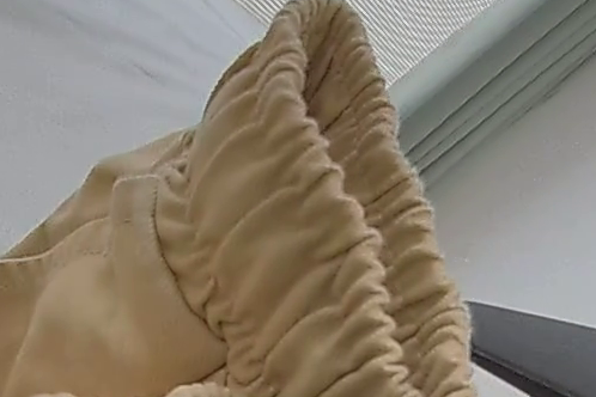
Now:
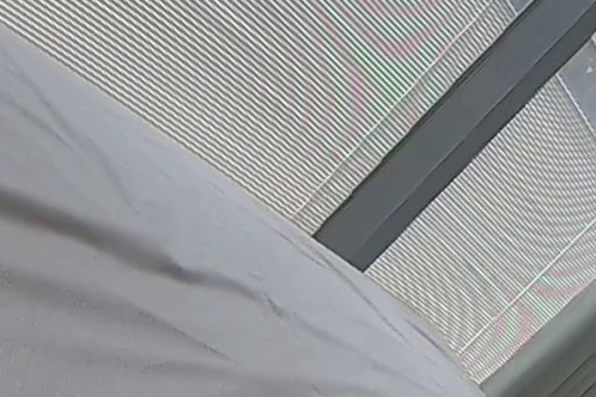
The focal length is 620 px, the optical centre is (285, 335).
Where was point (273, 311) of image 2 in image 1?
out of view
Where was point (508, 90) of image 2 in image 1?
out of view
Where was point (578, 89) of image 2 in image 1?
out of view
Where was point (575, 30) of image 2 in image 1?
out of view
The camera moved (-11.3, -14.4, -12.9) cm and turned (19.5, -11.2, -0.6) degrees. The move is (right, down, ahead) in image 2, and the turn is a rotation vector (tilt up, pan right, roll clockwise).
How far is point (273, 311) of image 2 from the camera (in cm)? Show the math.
In image 1: out of view, so can't triangulate
Estimated depth ≈ 79.4 cm
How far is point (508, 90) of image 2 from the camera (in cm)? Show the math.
In image 1: out of view, so can't triangulate
Estimated depth ≈ 131.7 cm
